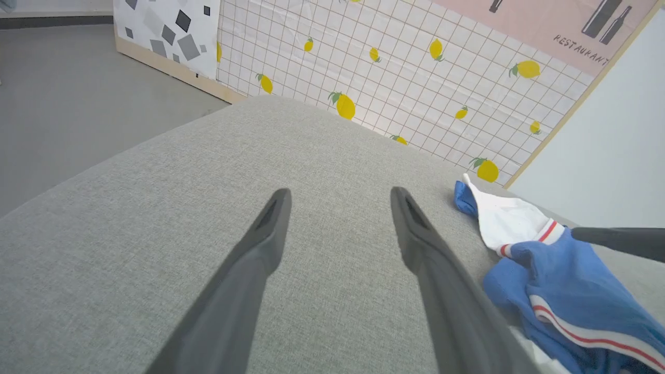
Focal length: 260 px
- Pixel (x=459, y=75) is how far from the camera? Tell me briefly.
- The camera is separated from pixel (x=459, y=75) by 80.5 centimetres.
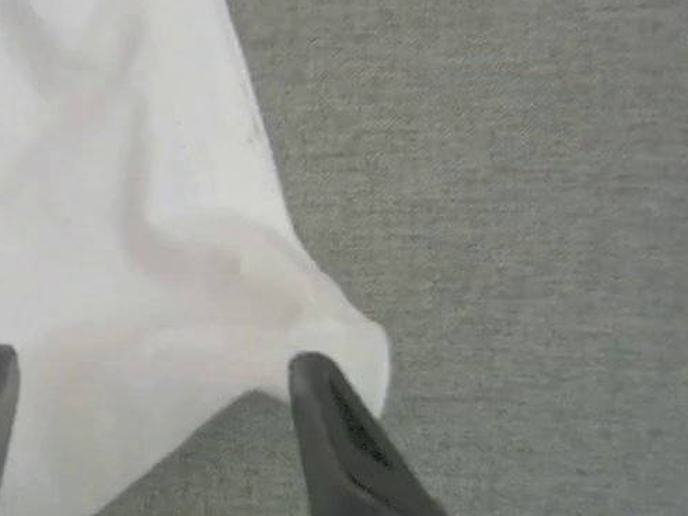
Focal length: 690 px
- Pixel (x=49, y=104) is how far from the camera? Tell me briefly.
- The camera is separated from pixel (x=49, y=104) by 14.3 centimetres.
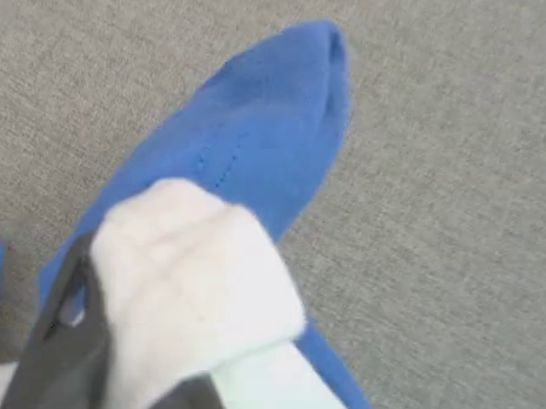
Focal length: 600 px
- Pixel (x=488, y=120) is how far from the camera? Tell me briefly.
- The camera is separated from pixel (x=488, y=120) by 20.2 centimetres.
